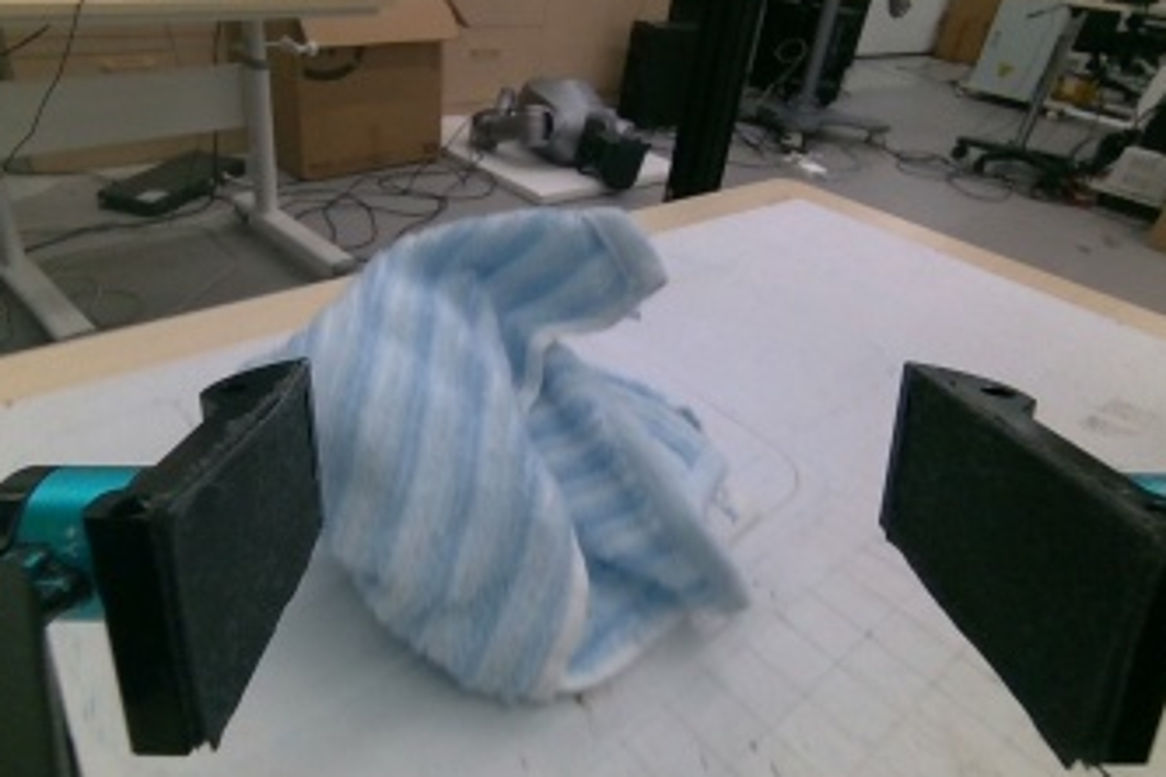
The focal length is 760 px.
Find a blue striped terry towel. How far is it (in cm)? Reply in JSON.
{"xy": [519, 477], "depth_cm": 22.8}
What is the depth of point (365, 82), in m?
2.31
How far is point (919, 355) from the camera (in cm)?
43.9
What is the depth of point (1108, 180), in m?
2.92
